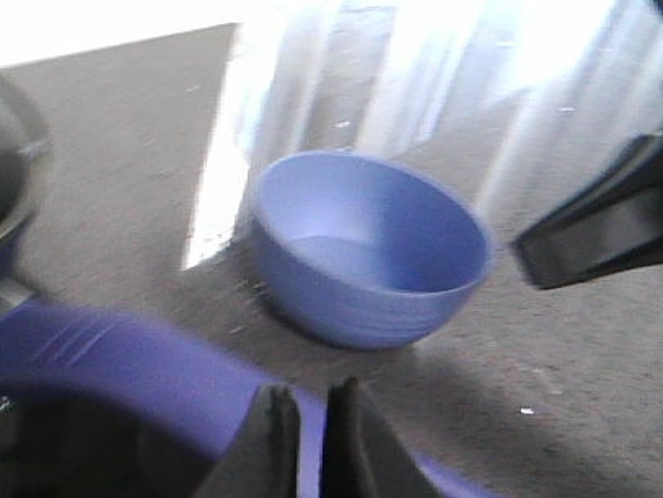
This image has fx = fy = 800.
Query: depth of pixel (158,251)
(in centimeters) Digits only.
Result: 50.6
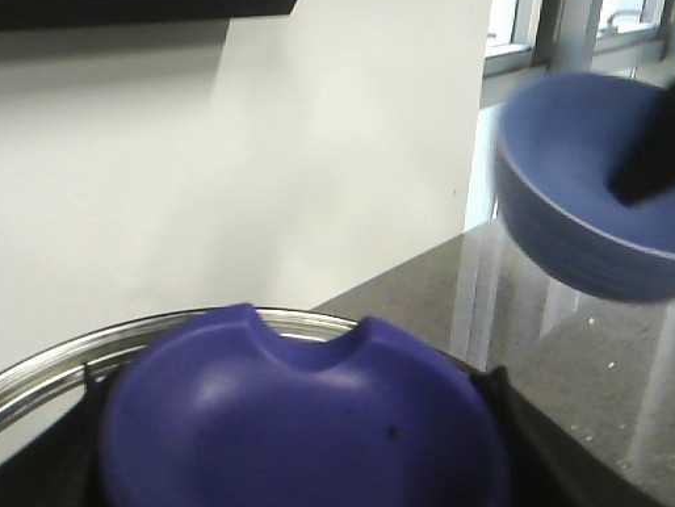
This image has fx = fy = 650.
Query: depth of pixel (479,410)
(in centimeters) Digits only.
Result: 9.7
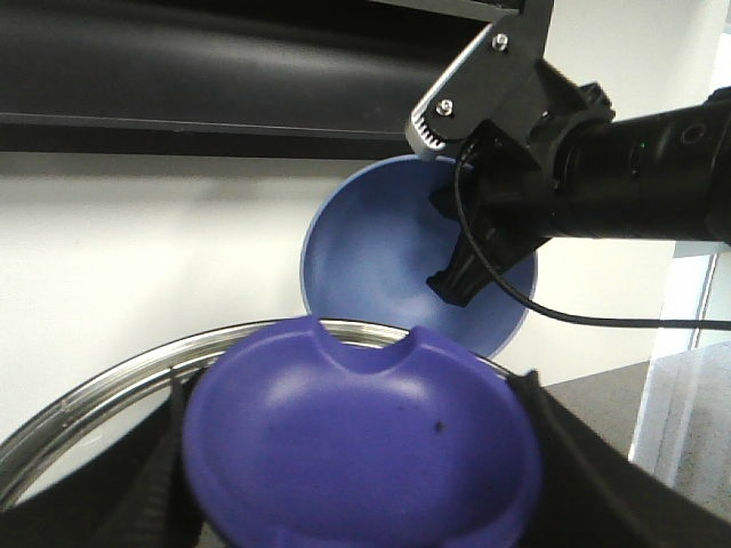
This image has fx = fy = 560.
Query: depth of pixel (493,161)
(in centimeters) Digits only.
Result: 29.0
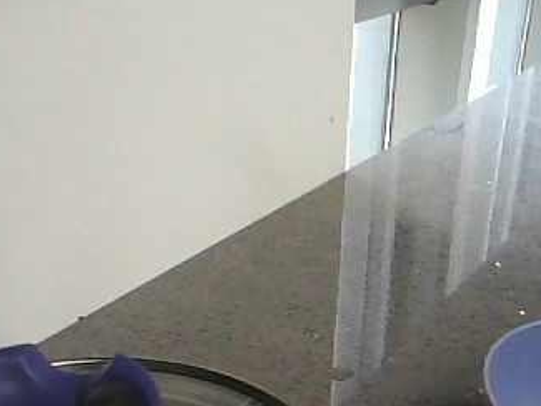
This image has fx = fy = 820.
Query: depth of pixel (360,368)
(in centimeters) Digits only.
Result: 54.1
